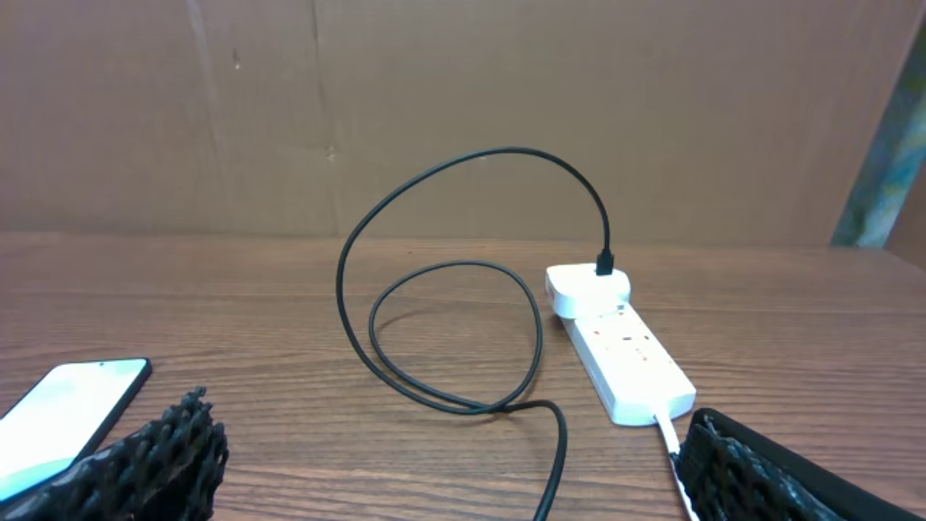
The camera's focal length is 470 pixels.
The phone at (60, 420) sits 37.0 cm from the gripper's fingertips.
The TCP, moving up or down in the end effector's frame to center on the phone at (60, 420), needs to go 16.7 cm down.
